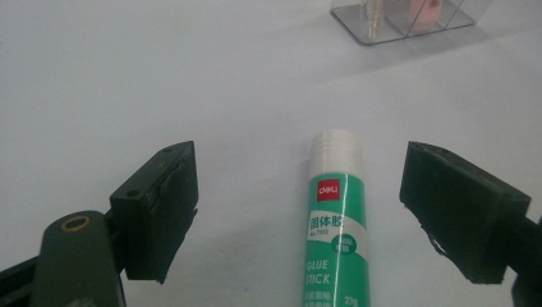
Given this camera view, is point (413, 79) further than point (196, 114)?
Yes

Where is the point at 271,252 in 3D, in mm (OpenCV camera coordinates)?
(0, 45, 125)

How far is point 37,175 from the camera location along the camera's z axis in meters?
0.139

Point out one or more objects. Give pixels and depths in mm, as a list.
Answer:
- organizer (403, 19): 210 mm

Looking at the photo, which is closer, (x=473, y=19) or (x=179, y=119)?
(x=179, y=119)

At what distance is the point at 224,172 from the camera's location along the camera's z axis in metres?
0.148

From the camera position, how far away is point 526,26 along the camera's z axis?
0.264 meters

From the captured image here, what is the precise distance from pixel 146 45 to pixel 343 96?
14.8 centimetres

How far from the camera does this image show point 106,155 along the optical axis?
0.149 m

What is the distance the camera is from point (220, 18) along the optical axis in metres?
0.232

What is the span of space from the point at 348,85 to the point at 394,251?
0.378 feet

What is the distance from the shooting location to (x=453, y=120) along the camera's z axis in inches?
7.19

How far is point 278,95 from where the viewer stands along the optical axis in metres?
0.184

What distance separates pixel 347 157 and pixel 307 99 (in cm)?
6.8

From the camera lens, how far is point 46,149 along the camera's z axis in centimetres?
14.8

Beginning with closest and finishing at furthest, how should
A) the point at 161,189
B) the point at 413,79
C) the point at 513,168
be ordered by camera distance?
1. the point at 161,189
2. the point at 513,168
3. the point at 413,79

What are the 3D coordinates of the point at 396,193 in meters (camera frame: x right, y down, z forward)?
(0.067, 0.021, 0.147)

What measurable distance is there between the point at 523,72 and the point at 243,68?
0.223 m
